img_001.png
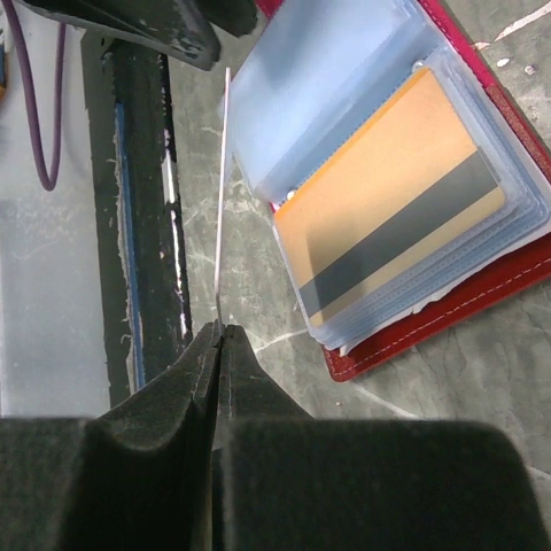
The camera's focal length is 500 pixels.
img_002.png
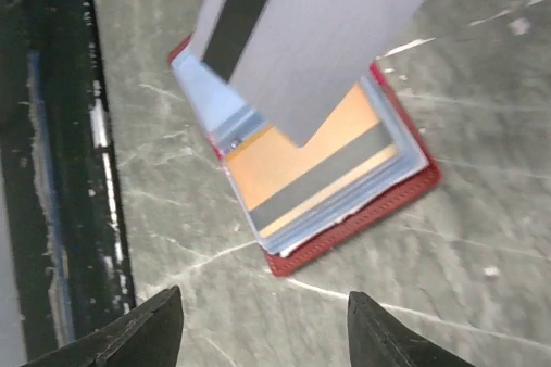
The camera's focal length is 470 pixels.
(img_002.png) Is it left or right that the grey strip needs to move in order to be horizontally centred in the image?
Left

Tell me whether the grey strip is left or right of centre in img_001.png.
Right

